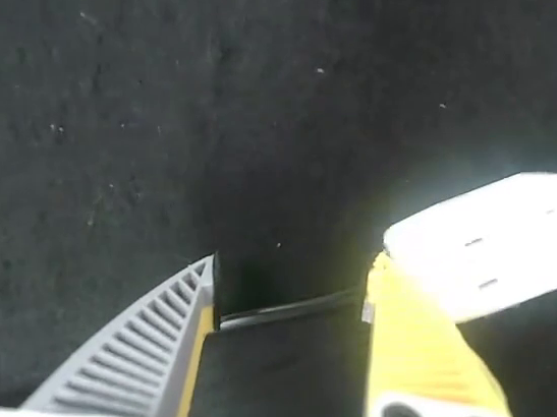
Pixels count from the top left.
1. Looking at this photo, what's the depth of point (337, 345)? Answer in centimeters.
14.4 centimetres
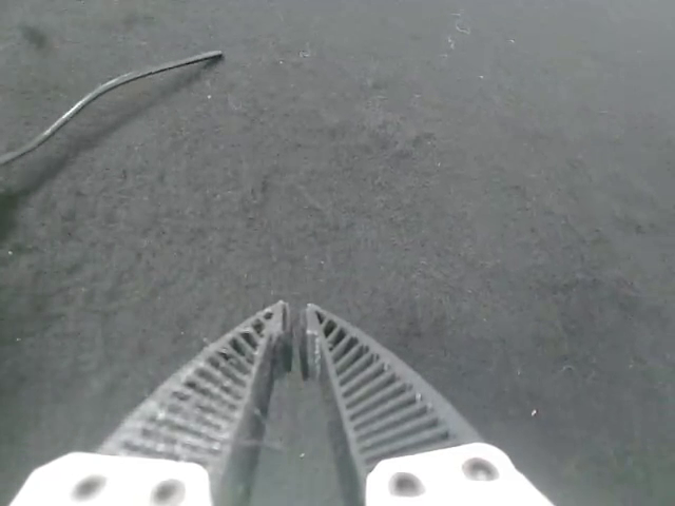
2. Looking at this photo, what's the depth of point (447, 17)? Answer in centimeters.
28.4 centimetres
